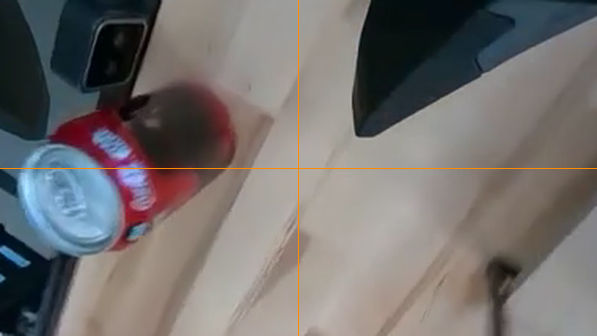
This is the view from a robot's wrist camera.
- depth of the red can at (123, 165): 219 millimeters
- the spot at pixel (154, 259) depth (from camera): 379 millimeters
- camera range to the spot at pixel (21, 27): 92 millimeters
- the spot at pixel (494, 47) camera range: 71 millimeters
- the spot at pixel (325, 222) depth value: 328 millimeters
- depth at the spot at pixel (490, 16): 63 millimeters
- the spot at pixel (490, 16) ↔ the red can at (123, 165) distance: 186 millimeters
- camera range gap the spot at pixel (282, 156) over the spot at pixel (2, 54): 238 millimeters
